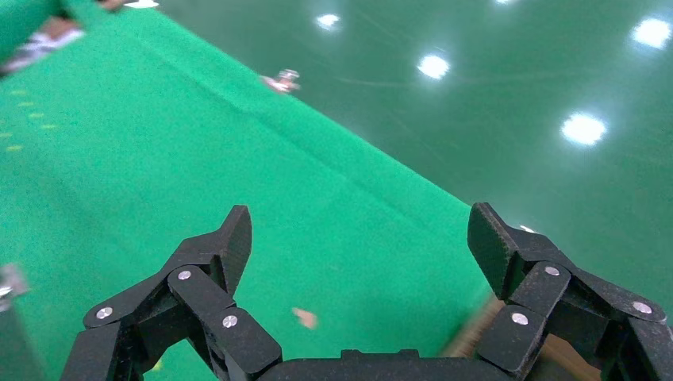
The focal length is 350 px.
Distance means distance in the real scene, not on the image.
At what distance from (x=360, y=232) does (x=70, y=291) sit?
447mm

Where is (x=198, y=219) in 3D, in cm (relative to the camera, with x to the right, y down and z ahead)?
(-22.2, 4.0, 54.7)

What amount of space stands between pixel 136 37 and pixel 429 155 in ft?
2.44

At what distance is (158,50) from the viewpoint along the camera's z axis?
776 mm

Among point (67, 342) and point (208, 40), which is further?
point (208, 40)

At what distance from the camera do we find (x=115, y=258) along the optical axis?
21.04 inches

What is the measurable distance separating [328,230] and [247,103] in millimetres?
307

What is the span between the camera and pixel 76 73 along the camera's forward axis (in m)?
0.78

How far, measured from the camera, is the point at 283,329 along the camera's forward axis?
0.46 meters

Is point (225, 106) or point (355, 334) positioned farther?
point (225, 106)

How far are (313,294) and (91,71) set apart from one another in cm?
73.6

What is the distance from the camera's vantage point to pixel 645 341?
78mm

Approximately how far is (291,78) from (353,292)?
1.400 ft

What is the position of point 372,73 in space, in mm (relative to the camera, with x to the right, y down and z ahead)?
(63, -224, 641)

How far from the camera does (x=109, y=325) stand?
8.3 cm

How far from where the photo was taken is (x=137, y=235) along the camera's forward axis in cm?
54.9

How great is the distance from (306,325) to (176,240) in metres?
0.24

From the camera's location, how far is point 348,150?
0.57 metres

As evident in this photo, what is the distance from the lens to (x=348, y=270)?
0.48m

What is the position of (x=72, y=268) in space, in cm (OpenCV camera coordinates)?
(-41.6, 11.6, 53.5)

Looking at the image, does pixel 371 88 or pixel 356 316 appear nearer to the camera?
pixel 356 316
